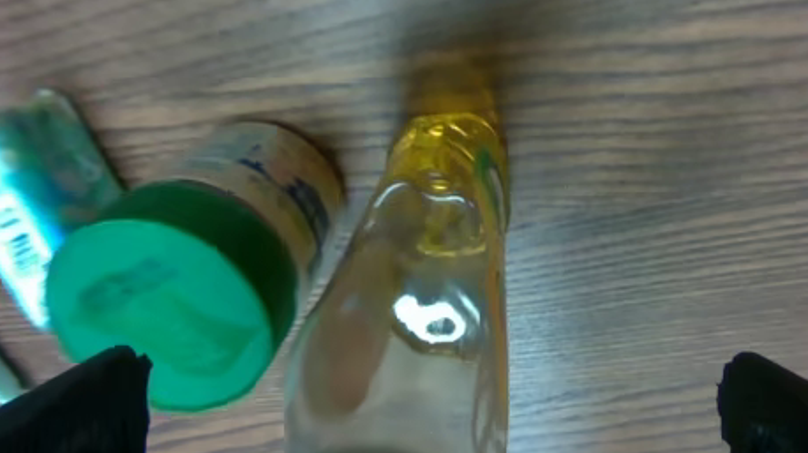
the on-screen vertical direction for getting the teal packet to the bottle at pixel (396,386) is down
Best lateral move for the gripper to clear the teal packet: right.
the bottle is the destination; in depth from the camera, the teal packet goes closer
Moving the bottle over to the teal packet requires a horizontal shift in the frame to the left.
